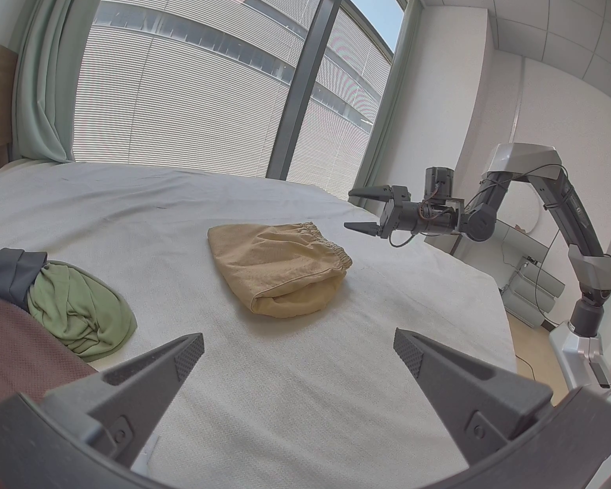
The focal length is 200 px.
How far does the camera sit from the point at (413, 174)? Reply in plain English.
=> Depth: 1799mm.
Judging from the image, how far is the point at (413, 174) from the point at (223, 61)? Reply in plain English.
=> Estimated: 1834mm.
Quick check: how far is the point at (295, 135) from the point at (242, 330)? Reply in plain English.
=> About 1414mm, straight-line.
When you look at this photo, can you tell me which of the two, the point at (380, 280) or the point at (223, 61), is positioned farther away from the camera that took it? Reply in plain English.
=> The point at (223, 61) sits farther back.
